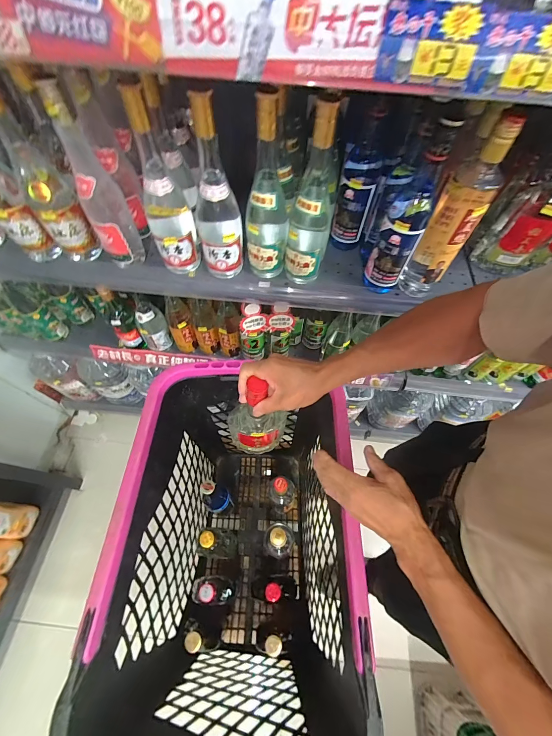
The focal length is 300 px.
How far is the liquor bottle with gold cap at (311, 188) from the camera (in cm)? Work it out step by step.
Edge pixels: (331, 94), (299, 284)
True size ≈ 30.2 cm
Apparent size = √((331 - 299)² + (284 - 94)²) = 193 px
Depth = focal length · true size / apparent size = 300 · 30.2 / 193 = 46.9 cm
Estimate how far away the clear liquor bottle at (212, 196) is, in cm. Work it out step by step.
Edge pixels: (192, 90), (229, 278)
True size ≈ 29.9 cm
Apparent size = √((229 - 192)² + (278 - 90)²) = 192 px
Depth = focal length · true size / apparent size = 300 · 29.9 / 192 = 46.7 cm
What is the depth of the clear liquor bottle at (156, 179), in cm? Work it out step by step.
Edge pixels: (121, 82), (191, 275)
True size ≈ 32.3 cm
Apparent size = √((191 - 121)² + (275 - 82)²) = 205 px
Depth = focal length · true size / apparent size = 300 · 32.3 / 205 = 47.3 cm
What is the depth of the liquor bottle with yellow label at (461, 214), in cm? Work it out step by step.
Edge pixels: (517, 111), (408, 294)
True size ≈ 32.8 cm
Apparent size = √((517 - 408)² + (294 - 111)²) = 213 px
Depth = focal length · true size / apparent size = 300 · 32.8 / 213 = 46.2 cm
